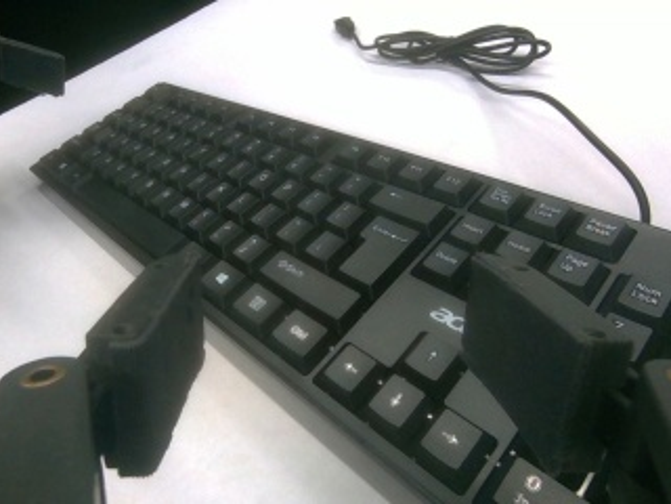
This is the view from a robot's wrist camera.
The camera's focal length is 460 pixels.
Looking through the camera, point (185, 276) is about 85 mm away.
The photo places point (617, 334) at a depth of 70 mm.
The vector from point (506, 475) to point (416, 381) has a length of 36 mm.
